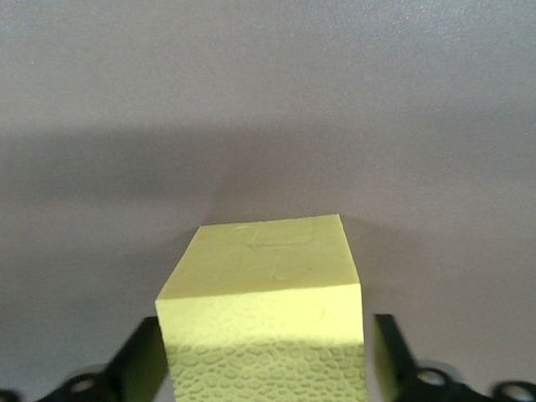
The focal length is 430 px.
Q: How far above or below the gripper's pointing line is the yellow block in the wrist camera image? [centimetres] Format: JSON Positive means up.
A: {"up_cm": 2.8}
